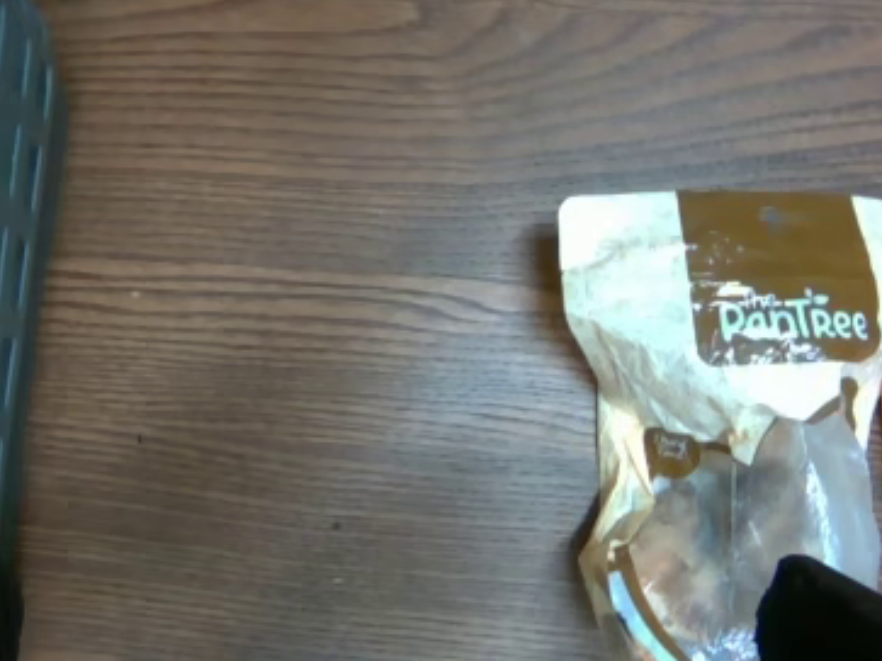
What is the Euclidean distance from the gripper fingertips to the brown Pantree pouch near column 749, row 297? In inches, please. 8.8 inches.
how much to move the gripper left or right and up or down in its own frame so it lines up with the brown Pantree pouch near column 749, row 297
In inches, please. Right by 5.0 inches, then down by 1.7 inches.
